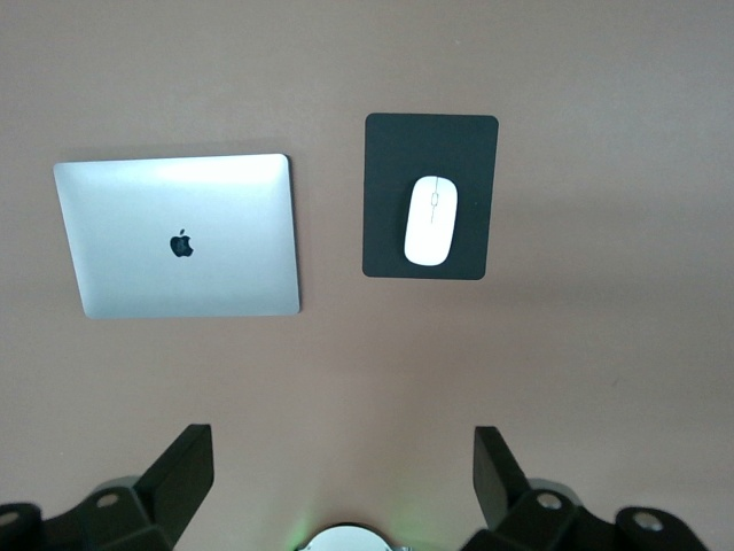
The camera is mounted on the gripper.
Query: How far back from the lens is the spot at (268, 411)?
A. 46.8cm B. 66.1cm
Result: B
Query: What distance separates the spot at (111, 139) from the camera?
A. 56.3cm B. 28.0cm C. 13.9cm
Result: A
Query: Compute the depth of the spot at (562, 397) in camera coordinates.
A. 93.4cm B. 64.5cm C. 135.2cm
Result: B
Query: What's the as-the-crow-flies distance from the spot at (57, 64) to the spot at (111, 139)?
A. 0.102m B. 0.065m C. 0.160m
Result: A
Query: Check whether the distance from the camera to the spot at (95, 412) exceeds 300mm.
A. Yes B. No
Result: A
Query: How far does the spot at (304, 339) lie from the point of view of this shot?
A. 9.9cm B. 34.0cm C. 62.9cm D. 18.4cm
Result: C
